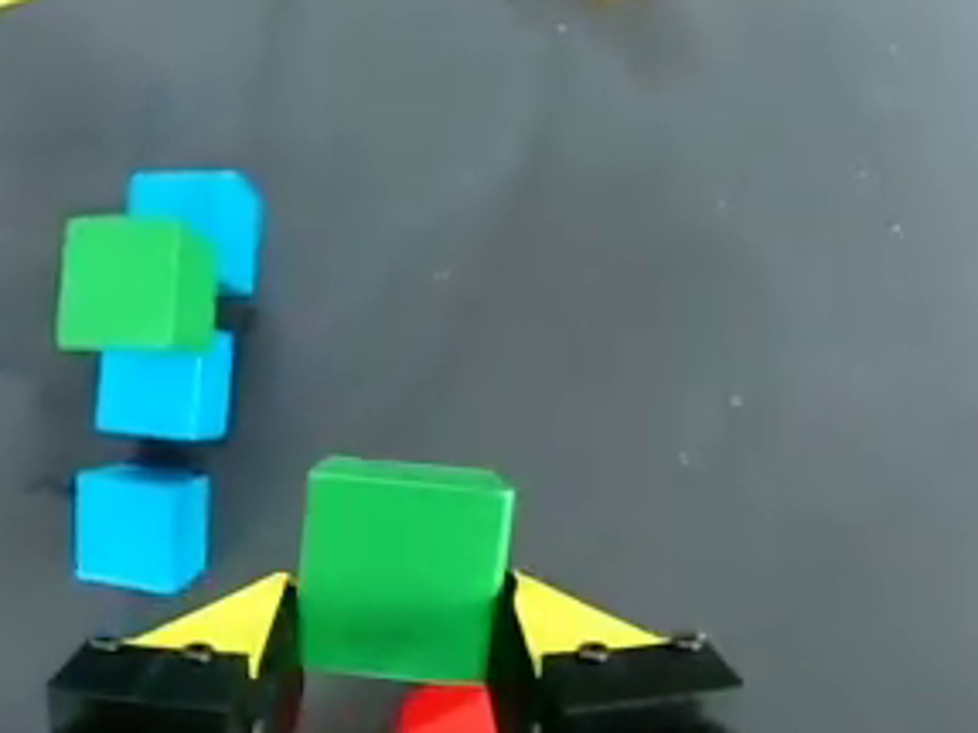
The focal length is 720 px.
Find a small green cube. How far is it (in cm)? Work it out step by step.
Location: (403, 564)
Opposite edges: (301, 563), (505, 582)
Apparent span = √((505 − 301)² + (582 − 563)²) = 205 px
Actual span ≈ 3.0 cm
Distance from the camera = focal length × actual span / apparent span = 720 × 3.0 / 205 = 10.5 cm
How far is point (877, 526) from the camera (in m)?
0.19
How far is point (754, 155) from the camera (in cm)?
21.1
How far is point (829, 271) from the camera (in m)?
0.20
